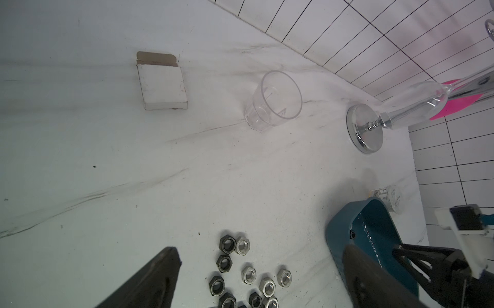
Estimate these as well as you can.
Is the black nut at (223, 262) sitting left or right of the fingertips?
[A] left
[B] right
A
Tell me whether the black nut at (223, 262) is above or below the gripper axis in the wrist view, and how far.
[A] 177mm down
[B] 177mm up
A
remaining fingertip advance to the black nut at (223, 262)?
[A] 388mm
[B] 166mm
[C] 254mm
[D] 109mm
D
